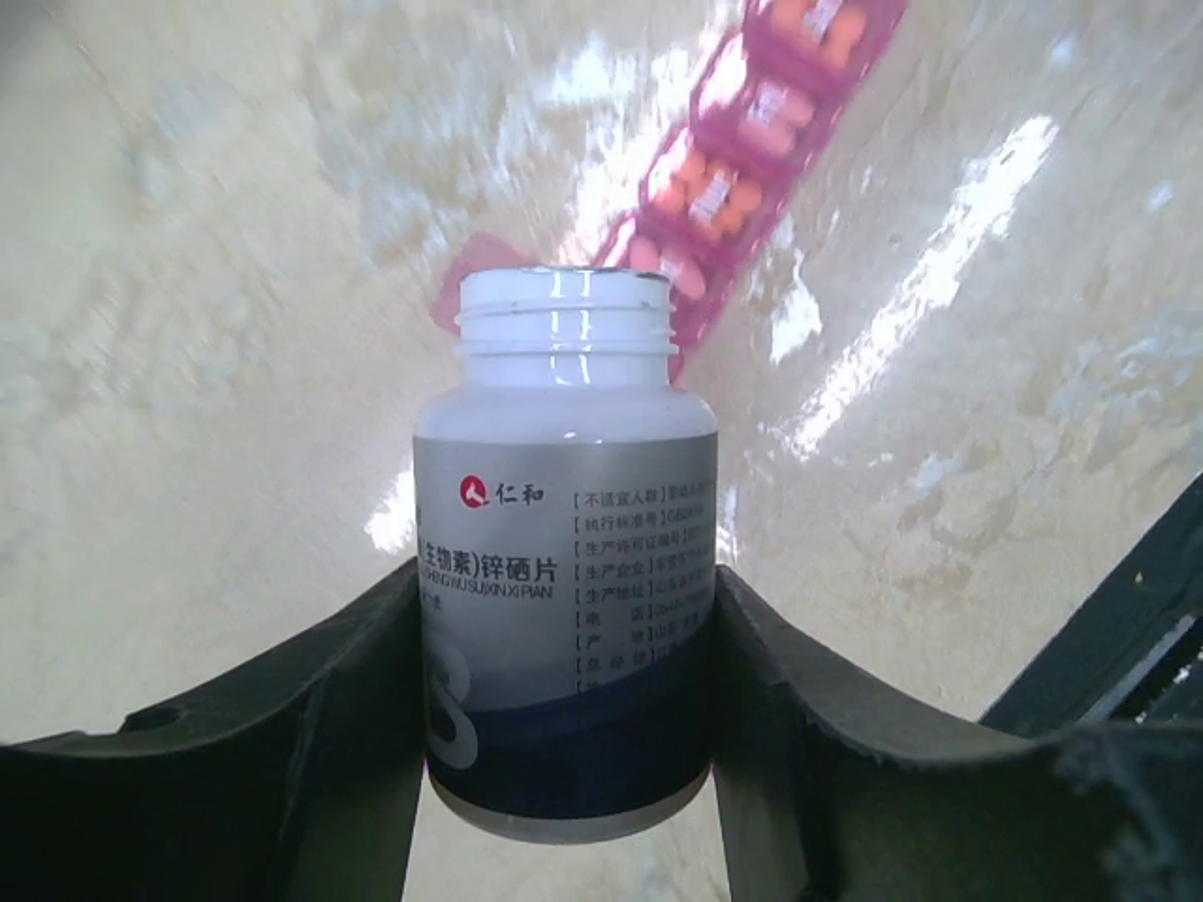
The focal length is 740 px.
- I'm curious how long the uncapped white pill bottle is.
- 8.4 cm
- Before I do anything, I need to know how wide the uncapped white pill bottle is.
- 4.7 cm
- Camera-to-uncapped white pill bottle range?
- 10.2 cm
